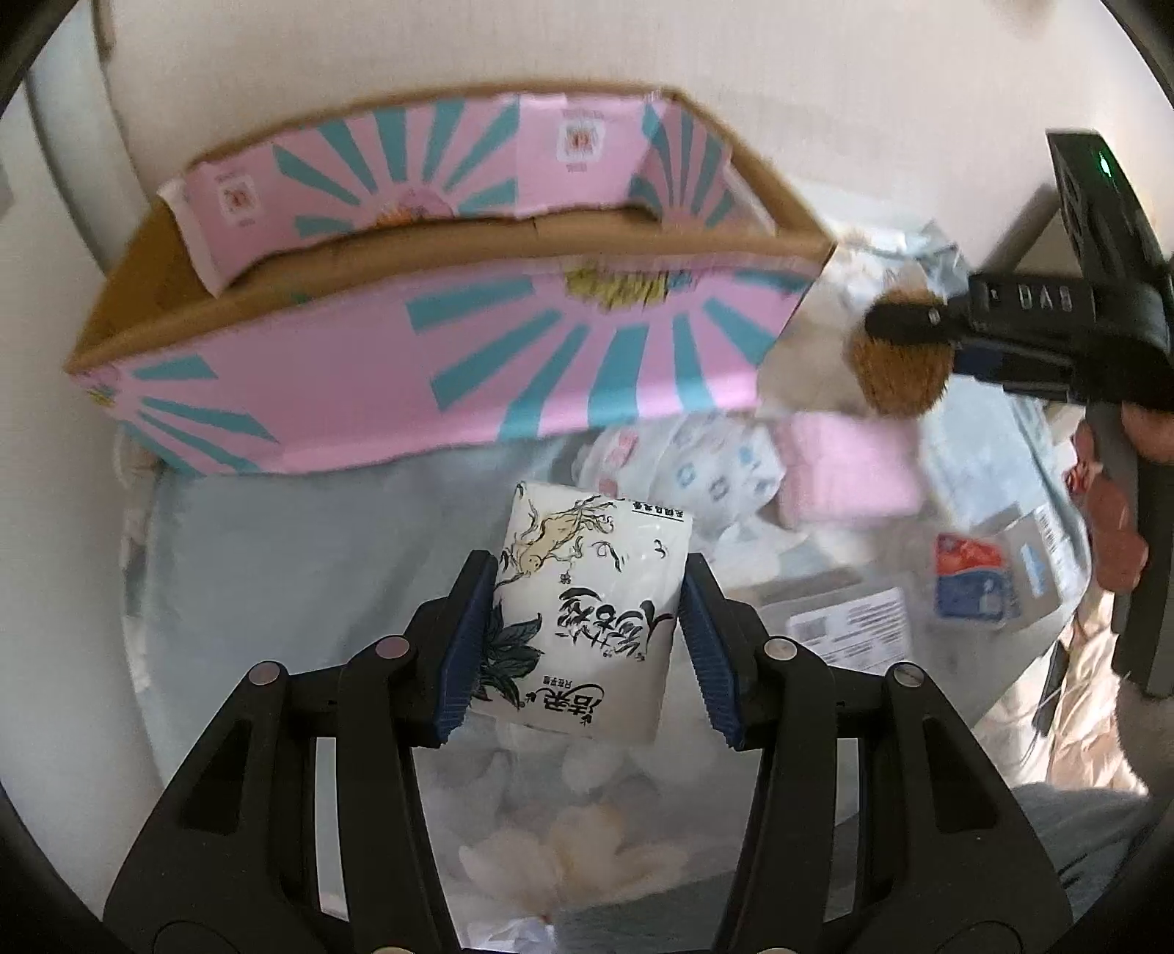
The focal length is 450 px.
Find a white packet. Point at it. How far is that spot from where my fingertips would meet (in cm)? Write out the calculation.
Where the fingertips would meet: pixel (582, 593), depth: about 13.1 cm
White packet: pixel (593, 568), depth: about 11.0 cm
Forward = object depth - fingertip depth = 11.0 - 13.1 = -2.1 cm
Right of the fingertips: about 0.3 cm
Down from the fingertips: about -1.2 cm
Straight-line distance = sqrt(forward^2 + right^2 + down^2) = sqrt((-2.1)^2 + 0.3^2 + (-1.2)^2) = 2.4 cm
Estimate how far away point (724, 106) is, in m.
0.24
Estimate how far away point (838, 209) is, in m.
0.30
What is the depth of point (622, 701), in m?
0.10
